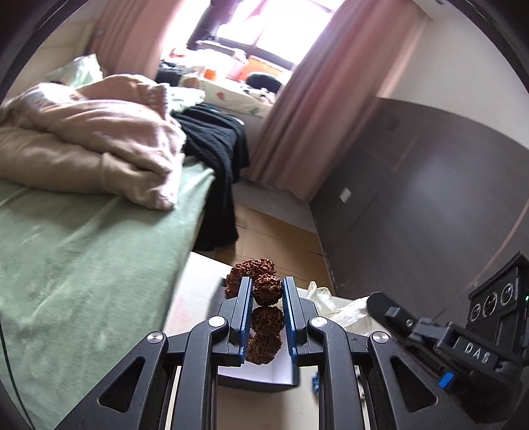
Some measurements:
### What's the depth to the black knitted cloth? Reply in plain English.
Its depth is about 27.4 in.

